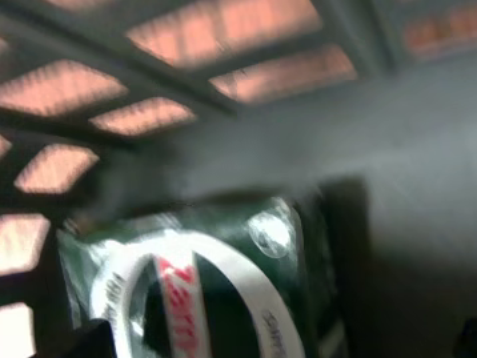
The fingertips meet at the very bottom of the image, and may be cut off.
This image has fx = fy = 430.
**How far laterally do the gripper fingers have to travel to be aligned with the green pack at <204, 277>, in inches?**
left 0.6

**How much do I need to move up or down, in my own frame, to center the gripper on the green pack at <204, 277>, in inches?**
up 0.6

